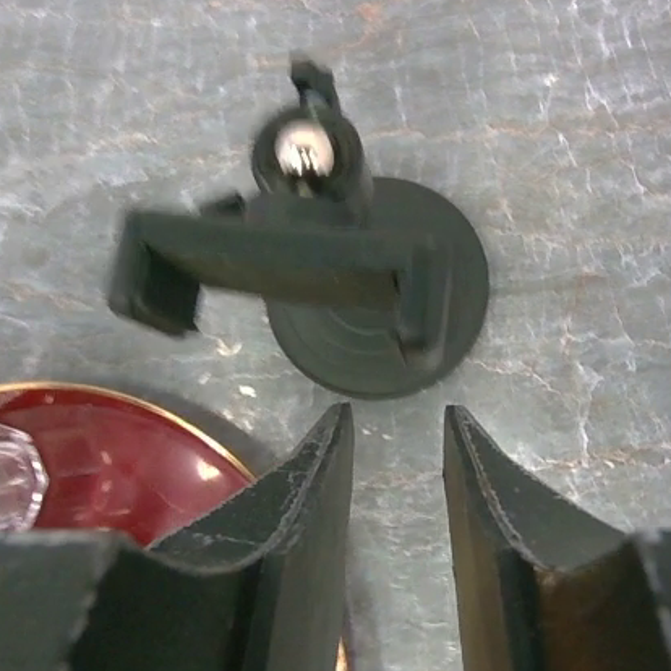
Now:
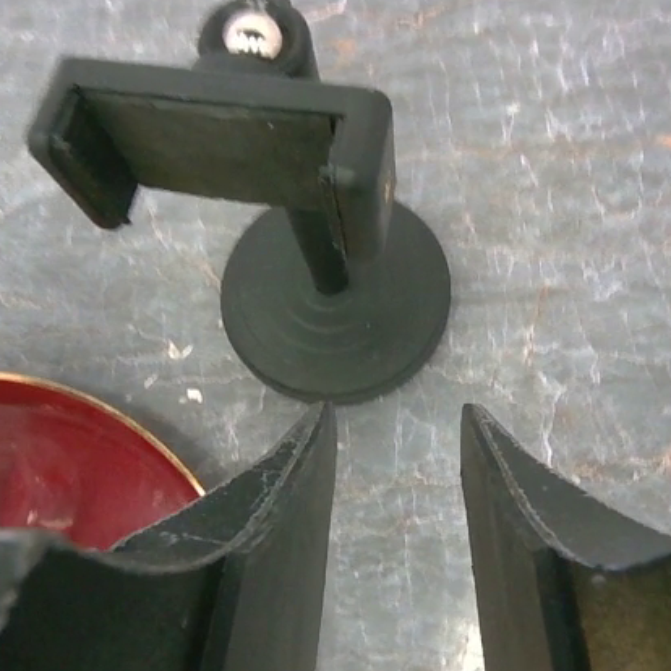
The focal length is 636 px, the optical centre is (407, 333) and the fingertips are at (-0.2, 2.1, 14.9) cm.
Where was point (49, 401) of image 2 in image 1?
[114, 405]
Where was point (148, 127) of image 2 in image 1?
[215, 268]
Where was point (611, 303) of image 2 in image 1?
[649, 289]
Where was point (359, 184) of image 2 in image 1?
[423, 339]
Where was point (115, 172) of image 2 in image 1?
[180, 298]
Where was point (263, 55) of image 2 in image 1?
[317, 174]
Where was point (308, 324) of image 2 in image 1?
[350, 326]
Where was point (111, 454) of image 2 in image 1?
[175, 449]
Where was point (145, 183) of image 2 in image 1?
[205, 283]
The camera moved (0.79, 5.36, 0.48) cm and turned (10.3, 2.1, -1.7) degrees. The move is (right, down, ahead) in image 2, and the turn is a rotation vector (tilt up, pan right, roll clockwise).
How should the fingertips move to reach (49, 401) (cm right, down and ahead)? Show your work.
In image 1: (114, 405)
Lens distortion: small
Without the rotation = (114, 405) rotated by (-10.3, -2.1, 1.7) degrees = (70, 517)
Parallax in y = 517 - 401 = 116 px
Pixels from centre = 517 - 333 = 184 px
Depth = (focal length · move down - pixels from centre · move ahead) / parallax = (636 · 5.36 - 184 · 0.48) / 116 = (3408.96 - 88.32) / 116 = 3320.64 / 116 = 28.6 cm
Right of the camera ≈ -16.3 cm
Down from the camera ≈ 3.1 cm
From the fingertips = (right, down, depth) - fingertips = (-16.3, 3.1, 28.6) - (-0.2, 2.1, 14.9) = (-16.1, 1.0, 13.7) cm
Would closing now pinch that exact spot? no
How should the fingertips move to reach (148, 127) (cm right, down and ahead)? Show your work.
In image 1: (215, 268)
Lens distortion: small
Without the rotation = (215, 268) rotated by (-10.3, -2.1, 1.7) degrees = (190, 376)
Parallax in y = 376 - 127 = 249 px
Pixels from centre = 376 - 333 = 43 px
Depth = (focal length · move down - pixels from centre · move ahead) / parallax = (636 · 5.36 - 43 · 0.48) / 249 = (3408.96 - 20.64) / 249 = 3388.32 / 249 = 13.6 cm
Right of the camera = (x - centre x) · depth / focal length = (148 - 407) · 13.6 / 636 = -5.5 cm
Down from the camera = (y - centre y) · depth / focal length = (127 - 333) · 13.6 / 636 = -4.4 cm
From the fingertips = (right, down, depth) - fingertips = (-5.5, -4.4, 13.6) - (-0.2, 2.1, 14.9) = (-5.3, -6.5, -1.3) cm
Would closing now pinch that exact spot? no
